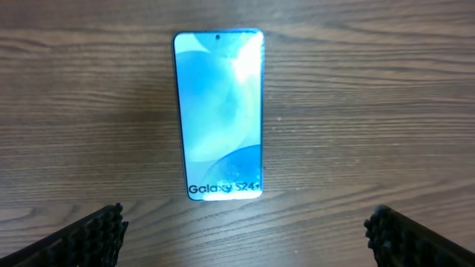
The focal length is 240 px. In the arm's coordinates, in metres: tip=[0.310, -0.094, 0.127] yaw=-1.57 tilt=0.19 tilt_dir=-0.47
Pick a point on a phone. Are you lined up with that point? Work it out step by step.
Phone: at (219, 114)
Where the gripper would land: (224, 130)
Offset right in the image ≈ -0.005 m
Offset up in the image ≈ 0.015 m
Image right, in the arm's axes = (cos(yaw), sin(yaw)) = (cos(-1.57), sin(-1.57)) = (0.001, -1.000)
Image up, in the arm's axes = (-sin(yaw), cos(yaw)) = (1.000, 0.001)
Move = offset right * image right + offset up * image up = -0.005 * (0.001, -1.000) + 0.015 * (1.000, 0.001) = (0.015, 0.005) m
Target = tip + move = (0.310, -0.094) + (0.015, 0.005) = (0.325, -0.089) m
Length of the move = sqrt(0.015^2 + 0.005^2) = 0.016 m
Lined up (within 0.02 m)? 0.016 < 0.02, so yes
